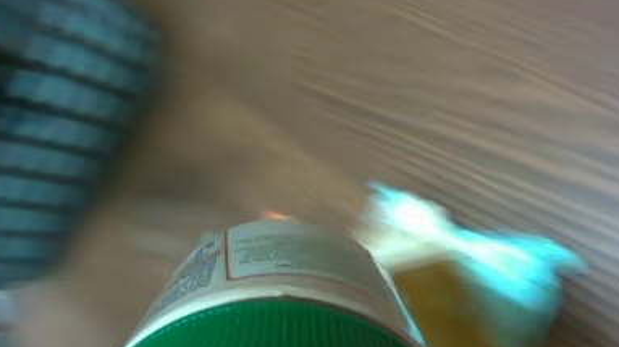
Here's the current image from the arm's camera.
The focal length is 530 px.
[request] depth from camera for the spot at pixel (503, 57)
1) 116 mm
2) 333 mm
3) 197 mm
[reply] 2
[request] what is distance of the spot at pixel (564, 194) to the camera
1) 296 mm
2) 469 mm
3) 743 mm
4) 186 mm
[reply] 1
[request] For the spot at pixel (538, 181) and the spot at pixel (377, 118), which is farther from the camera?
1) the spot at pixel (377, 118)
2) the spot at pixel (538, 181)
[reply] 1
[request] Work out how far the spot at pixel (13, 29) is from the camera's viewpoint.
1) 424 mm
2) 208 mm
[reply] 1
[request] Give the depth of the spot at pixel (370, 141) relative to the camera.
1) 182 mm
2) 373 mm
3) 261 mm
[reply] 2
